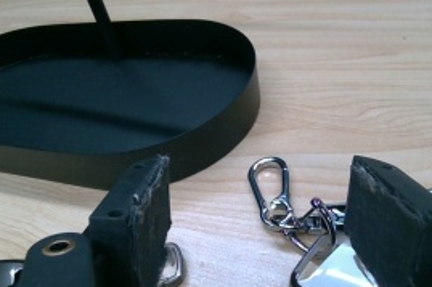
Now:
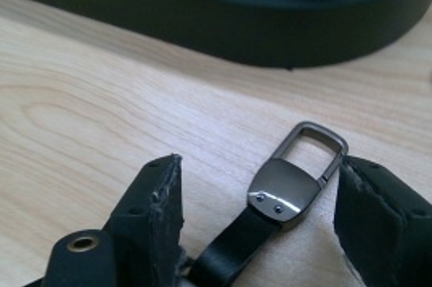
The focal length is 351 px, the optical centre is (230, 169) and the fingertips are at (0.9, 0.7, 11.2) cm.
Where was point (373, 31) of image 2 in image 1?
[208, 150]
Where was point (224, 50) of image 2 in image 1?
[101, 183]
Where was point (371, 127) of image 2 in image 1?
[199, 223]
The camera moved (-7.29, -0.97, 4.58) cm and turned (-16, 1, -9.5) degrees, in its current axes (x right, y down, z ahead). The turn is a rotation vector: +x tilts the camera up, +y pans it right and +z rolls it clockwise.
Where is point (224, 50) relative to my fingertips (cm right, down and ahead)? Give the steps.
In image 1: (101, 183)
Lens distortion: small
Without the rotation = (101, 183) rotated by (16, -1, 9.5) degrees = (97, 60)
Shift in x = 97 - 224 = -127 px
Pixels from centre = 97 - 230 = -133 px
Depth = (focal length * move right - pixels from centre * move ahead) / shift = (351 * (-7.29) - (-133) * 4.58) / (-127) = (-2558.79 - (-609.14)) / (-127) = -1949.65 / (-127) = 15.4 cm
Right of the camera = (x - centre x) * depth / focal length = (224 - 230) * 15.4 / 351 = -0.3 cm
Down from the camera = (y - centre y) * depth / focal length = (50 - 169) * 15.4 / 351 = -5.2 cm
From the fingertips = (right, down, depth) - fingertips = (-0.3, -5.2, 15.4) - (0.9, 0.7, 11.2) = (-1.2, -5.9, 4.2) cm
If I closed now, would that point be between the fingertips? no
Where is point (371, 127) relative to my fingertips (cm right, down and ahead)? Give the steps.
In image 1: (199, 223)
Lens distortion: small
Without the rotation = (199, 223) rotated by (16, -1, 9.5) degrees = (193, 118)
Shift in x = 193 - 371 = -178 px
Pixels from centre = 193 - 230 = -37 px
Depth = (focal length * move right - pixels from centre * move ahead) / shift = (351 * (-7.29) - (-37) * 4.58) / (-178) = (-2558.79 - (-169.46)) / (-178) = -2389.33 / (-178) = 13.4 cm
Right of the camera = (x - centre x) * depth / focal length = (371 - 230) * 13.4 / 351 = 5.4 cm
Down from the camera = (y - centre y) * depth / focal length = (127 - 169) * 13.4 / 351 = -1.6 cm
From the fingertips = (right, down, depth) - fingertips = (5.4, -1.6, 13.4) - (0.9, 0.7, 11.2) = (4.5, -2.3, 2.2) cm
If I closed now, would that point be between the fingertips? no
